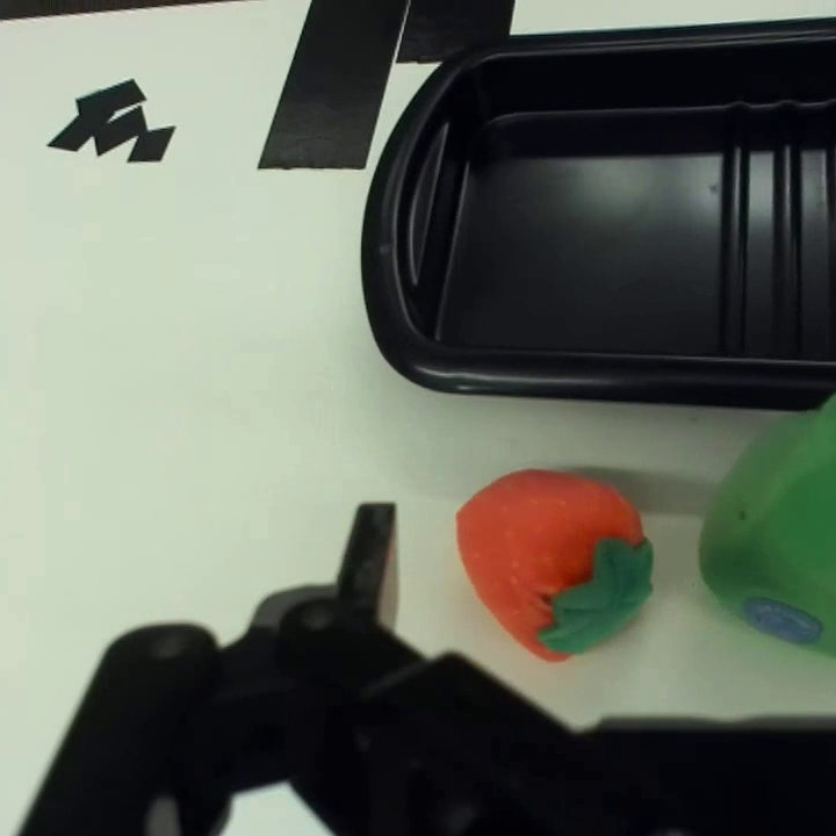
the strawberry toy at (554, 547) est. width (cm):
5
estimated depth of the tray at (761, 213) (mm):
301
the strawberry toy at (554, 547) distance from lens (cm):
22
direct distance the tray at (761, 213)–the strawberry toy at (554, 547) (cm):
16
